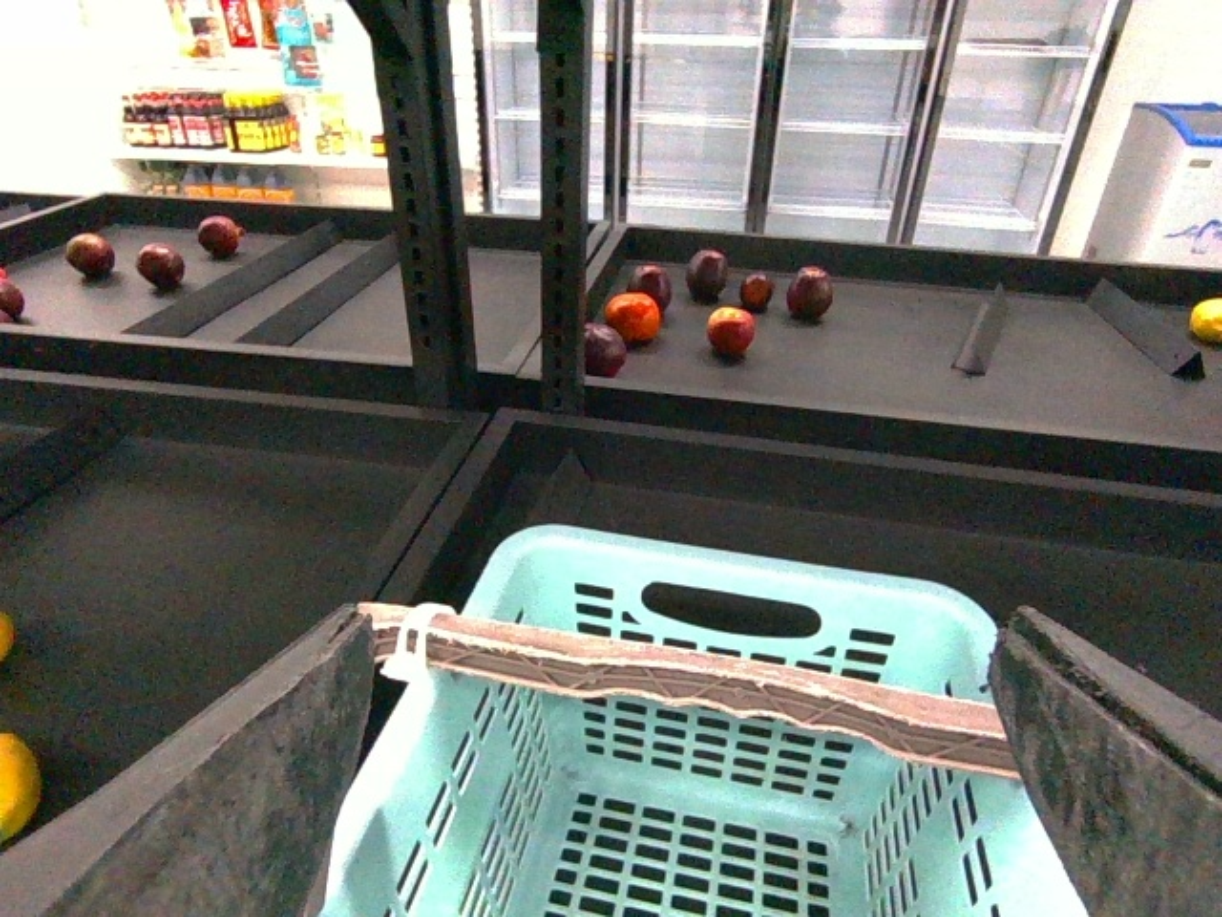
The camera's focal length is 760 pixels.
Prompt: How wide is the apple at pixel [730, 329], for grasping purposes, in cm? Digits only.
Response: 7.3

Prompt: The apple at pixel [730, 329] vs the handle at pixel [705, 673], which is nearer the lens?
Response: handle

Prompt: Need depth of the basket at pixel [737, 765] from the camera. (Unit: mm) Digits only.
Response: 518

